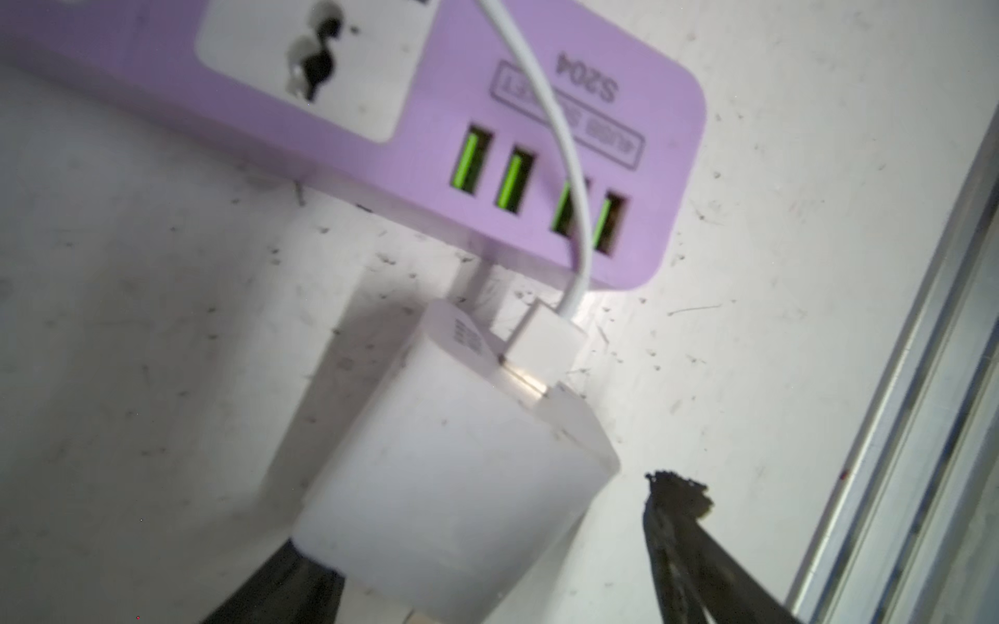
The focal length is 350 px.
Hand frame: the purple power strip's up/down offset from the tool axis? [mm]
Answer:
up: 97 mm
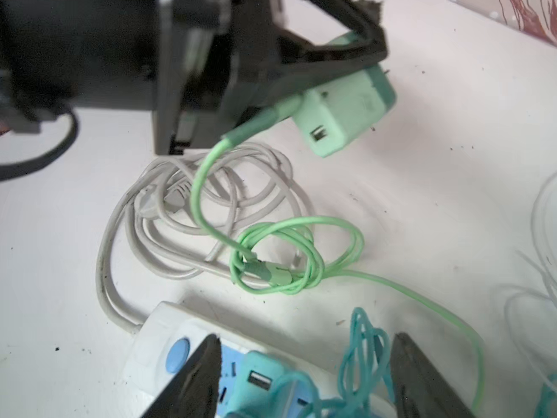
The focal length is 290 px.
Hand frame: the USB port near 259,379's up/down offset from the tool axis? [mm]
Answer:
down: 64 mm
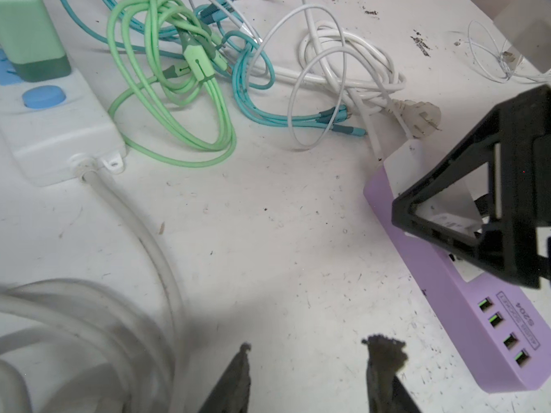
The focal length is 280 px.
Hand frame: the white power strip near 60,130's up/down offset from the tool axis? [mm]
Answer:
up: 52 mm
